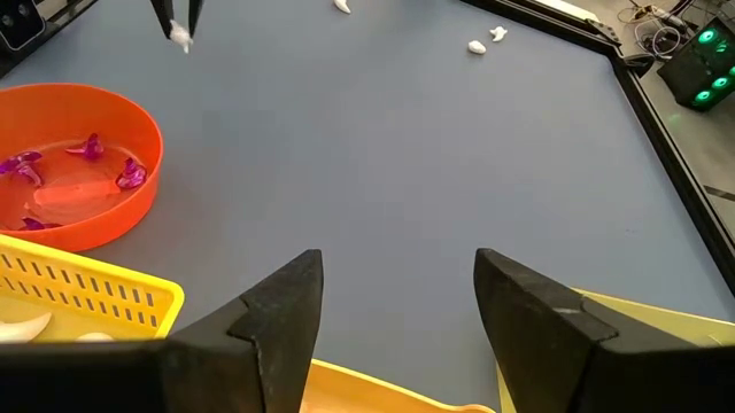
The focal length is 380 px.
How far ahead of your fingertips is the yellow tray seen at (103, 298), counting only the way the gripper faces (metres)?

Roughly 0.075 m.

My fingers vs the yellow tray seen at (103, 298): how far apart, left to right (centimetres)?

Roughly 15.4 cm left.

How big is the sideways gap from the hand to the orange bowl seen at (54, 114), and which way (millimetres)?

Around 228 mm left.

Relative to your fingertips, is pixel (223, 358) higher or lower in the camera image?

In the camera image, pixel (223, 358) appears lower than the fingertips.

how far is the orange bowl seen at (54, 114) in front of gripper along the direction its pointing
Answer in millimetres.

It's 168 mm.

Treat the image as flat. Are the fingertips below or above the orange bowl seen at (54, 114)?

In the image, the fingertips are below the orange bowl seen at (54, 114).

